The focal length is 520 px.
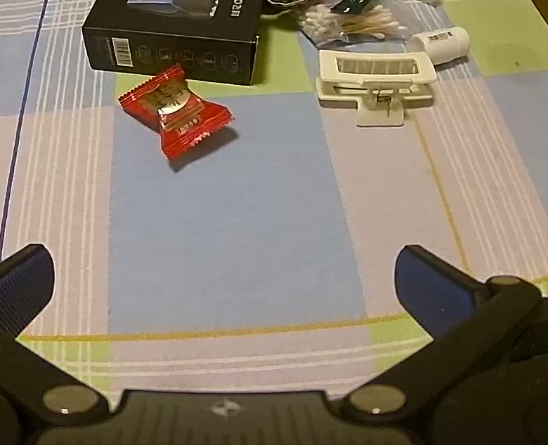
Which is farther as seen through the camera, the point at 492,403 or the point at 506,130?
the point at 506,130

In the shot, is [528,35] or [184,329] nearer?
[184,329]

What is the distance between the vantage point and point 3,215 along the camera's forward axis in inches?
12.49

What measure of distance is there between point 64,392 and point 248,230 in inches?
10.34

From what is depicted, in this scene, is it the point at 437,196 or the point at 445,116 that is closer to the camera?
the point at 437,196

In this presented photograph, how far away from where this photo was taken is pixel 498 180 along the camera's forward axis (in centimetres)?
35.4

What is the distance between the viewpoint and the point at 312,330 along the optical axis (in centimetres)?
29.9

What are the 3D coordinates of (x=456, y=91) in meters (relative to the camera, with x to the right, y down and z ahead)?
(0.147, -0.099, 0.391)

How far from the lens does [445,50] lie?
0.39m

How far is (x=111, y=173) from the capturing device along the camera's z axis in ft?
1.11

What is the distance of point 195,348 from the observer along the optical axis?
11.40 inches

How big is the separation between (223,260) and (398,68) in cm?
18.9

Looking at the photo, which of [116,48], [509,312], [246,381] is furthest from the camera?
[116,48]

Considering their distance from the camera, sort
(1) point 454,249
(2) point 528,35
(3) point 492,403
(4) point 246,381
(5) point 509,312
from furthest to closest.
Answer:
(2) point 528,35
(1) point 454,249
(4) point 246,381
(5) point 509,312
(3) point 492,403

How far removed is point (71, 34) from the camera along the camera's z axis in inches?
15.74

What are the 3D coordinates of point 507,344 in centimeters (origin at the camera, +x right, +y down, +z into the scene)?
(4.1, 2.3, 8.5)

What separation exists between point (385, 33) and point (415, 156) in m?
0.12

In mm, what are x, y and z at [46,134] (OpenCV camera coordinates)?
(-165, -60, 350)

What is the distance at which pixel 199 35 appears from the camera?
344mm

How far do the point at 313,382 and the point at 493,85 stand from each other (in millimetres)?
277

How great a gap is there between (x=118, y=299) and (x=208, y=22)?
200 mm

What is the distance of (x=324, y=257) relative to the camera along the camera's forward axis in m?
0.32
